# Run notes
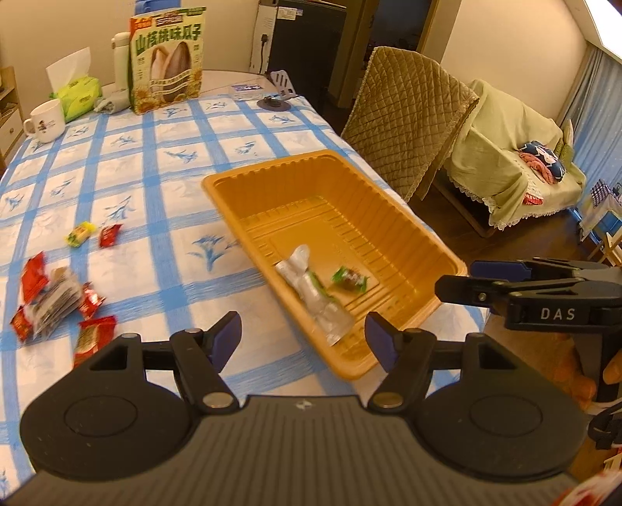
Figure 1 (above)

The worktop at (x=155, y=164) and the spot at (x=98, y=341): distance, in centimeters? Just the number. 32.7
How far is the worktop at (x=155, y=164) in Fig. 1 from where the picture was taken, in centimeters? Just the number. 43.5
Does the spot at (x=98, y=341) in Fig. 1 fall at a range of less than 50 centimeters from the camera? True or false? True
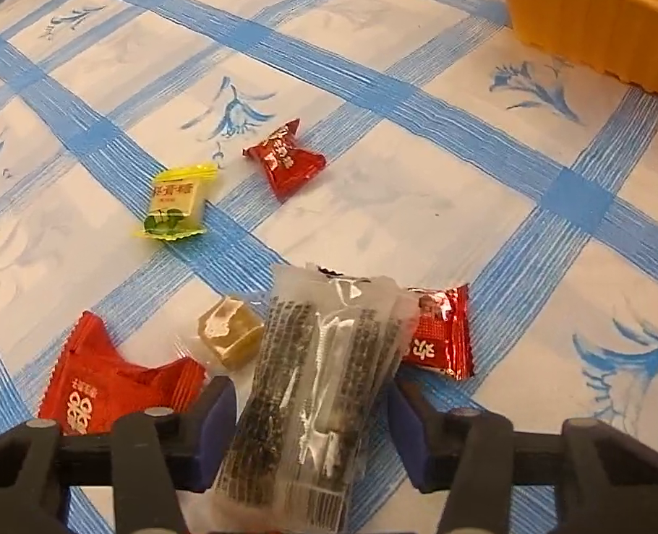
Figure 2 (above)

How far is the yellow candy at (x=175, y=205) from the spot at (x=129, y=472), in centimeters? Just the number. 15.8
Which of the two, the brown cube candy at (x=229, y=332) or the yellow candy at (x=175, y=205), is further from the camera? yellow candy
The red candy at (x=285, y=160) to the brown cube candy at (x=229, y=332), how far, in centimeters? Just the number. 8.0
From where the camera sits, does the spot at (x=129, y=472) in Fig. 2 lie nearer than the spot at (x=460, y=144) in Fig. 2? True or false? True
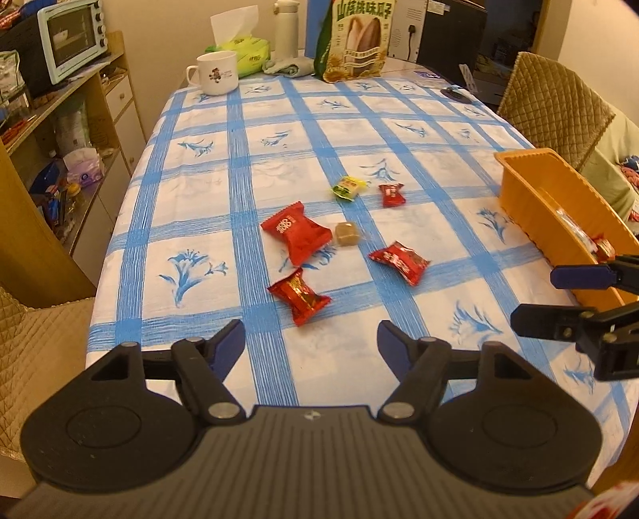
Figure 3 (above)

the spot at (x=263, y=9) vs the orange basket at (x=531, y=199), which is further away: spot at (x=263, y=9)
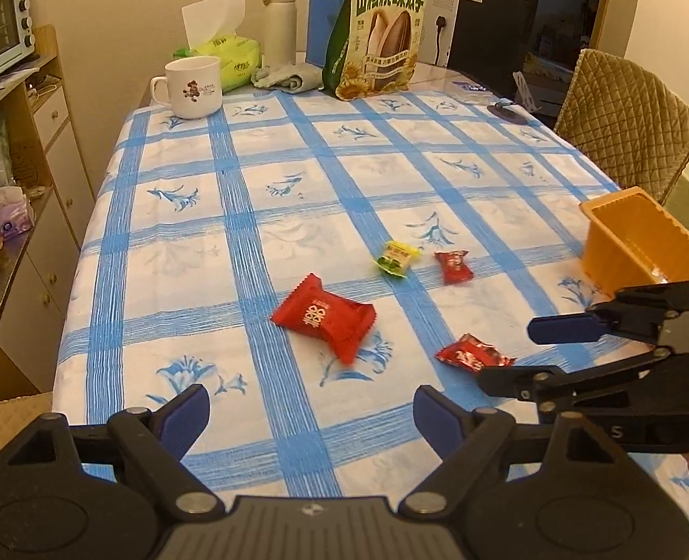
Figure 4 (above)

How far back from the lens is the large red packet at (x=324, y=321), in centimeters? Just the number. 25.4
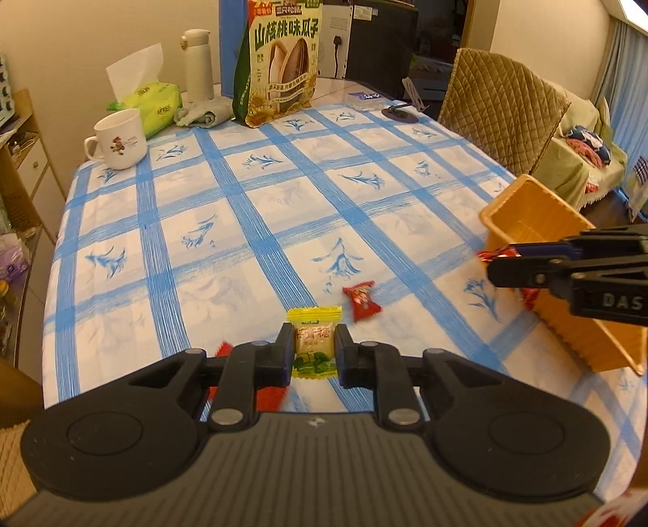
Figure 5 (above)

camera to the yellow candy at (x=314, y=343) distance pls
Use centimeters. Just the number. 13.1
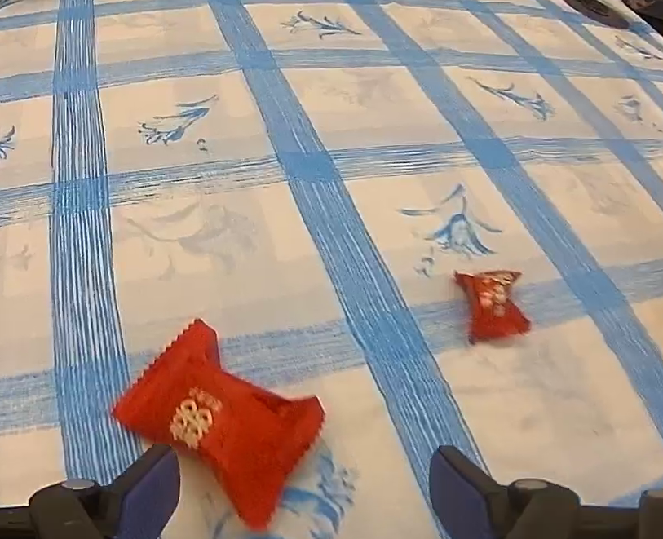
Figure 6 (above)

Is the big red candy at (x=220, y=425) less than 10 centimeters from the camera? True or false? False
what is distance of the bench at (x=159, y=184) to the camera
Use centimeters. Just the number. 28.7
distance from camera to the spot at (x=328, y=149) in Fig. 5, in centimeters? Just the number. 47.1
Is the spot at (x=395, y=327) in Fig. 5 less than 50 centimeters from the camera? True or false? True
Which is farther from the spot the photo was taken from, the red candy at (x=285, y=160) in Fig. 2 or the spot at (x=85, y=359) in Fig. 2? red candy at (x=285, y=160) in Fig. 2
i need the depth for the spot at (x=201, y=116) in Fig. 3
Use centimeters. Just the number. 46.2
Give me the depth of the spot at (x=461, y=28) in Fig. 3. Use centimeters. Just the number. 80.8
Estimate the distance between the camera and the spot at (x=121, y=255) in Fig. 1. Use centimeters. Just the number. 30.7
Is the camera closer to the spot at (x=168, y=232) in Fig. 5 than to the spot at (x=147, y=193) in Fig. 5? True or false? True
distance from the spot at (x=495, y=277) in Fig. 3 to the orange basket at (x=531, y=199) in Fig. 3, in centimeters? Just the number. 11.0
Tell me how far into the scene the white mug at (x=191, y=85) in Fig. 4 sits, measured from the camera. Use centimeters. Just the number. 47.0
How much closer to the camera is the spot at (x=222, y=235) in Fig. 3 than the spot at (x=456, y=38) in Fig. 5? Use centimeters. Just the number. 295.6
